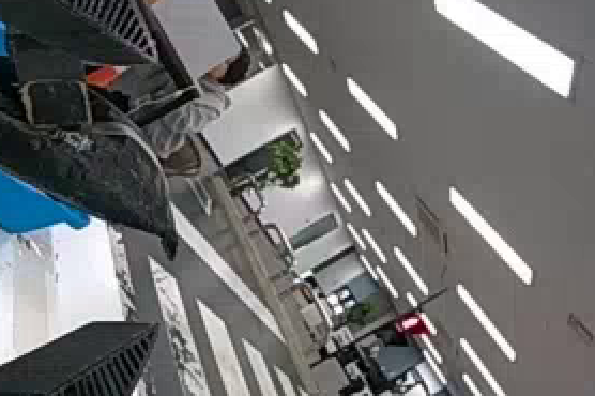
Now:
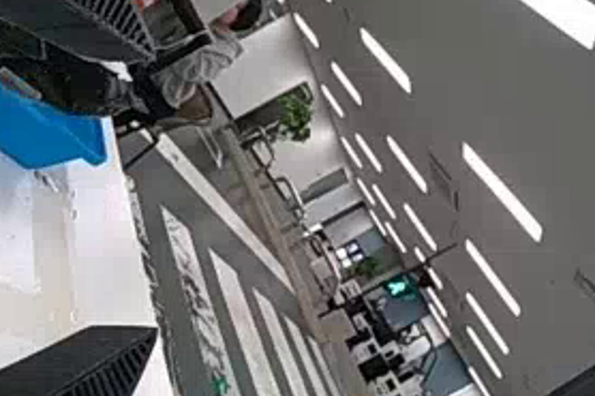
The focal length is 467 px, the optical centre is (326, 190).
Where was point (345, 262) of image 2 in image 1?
[337, 308]
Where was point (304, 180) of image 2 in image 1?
[294, 227]
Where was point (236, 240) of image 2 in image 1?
[224, 288]
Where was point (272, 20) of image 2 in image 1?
[261, 70]
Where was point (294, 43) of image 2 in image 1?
[282, 92]
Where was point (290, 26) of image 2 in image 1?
[277, 76]
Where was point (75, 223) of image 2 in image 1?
[58, 286]
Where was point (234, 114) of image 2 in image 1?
[223, 161]
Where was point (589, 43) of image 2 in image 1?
[565, 93]
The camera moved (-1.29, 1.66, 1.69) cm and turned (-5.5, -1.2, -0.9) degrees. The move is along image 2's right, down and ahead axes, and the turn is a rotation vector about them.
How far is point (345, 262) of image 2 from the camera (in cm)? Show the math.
Match in image 1: (337, 308)
Lens distortion: small
Without the rotation = (337, 308) rotated by (5.5, 1.2, 0.9) degrees = (345, 262)
Disparity in x = 345 - 345 = 0 px, too small to triangulate
Estimated depth ≈ 880.5 cm
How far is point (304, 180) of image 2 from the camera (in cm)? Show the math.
Match in image 1: (294, 227)
Lens distortion: small
Without the rotation = (294, 227) rotated by (5.5, 1.2, 0.9) degrees = (304, 182)
Disparity in y = 182 - 180 = 2 px, too small to triangulate
Estimated depth ≈ 872.7 cm
